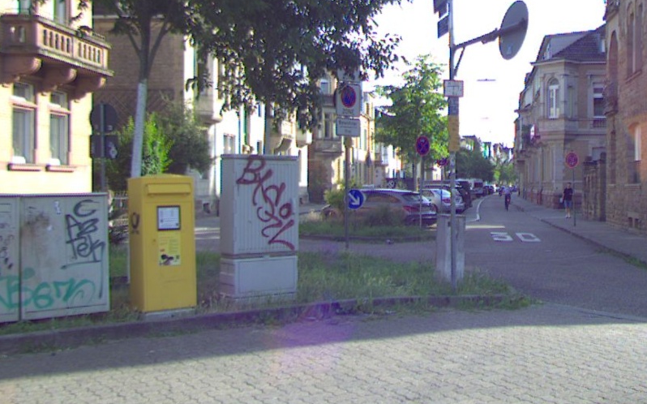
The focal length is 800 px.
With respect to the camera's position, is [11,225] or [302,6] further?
[302,6]

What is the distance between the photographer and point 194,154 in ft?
113

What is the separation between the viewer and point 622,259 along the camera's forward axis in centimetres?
1714

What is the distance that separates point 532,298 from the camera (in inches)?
388

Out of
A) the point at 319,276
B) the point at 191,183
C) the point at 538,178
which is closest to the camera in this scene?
the point at 191,183

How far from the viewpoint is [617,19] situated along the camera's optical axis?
28577mm

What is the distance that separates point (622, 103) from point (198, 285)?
73.2ft

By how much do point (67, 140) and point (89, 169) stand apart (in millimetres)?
1564

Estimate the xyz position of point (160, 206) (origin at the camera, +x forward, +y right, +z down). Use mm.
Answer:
(7692, -1476, 40)

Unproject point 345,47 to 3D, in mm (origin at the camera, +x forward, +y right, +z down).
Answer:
(13807, 412, -2541)

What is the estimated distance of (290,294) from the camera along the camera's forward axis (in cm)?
844

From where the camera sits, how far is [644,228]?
24299 mm

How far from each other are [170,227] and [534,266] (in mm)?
9150

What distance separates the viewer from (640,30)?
2521 cm

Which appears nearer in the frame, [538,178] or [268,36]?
[268,36]

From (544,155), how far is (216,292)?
185ft

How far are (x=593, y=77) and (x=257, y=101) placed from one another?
42.5m

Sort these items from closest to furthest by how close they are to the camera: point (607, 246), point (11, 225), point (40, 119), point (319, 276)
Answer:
point (11, 225)
point (319, 276)
point (607, 246)
point (40, 119)

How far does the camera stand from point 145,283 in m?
7.58

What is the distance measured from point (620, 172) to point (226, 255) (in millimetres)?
23013

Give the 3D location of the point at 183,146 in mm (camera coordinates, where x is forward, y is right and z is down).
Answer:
(34542, -5705, -2241)

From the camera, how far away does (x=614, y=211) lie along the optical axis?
95.0ft

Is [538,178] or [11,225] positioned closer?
[11,225]
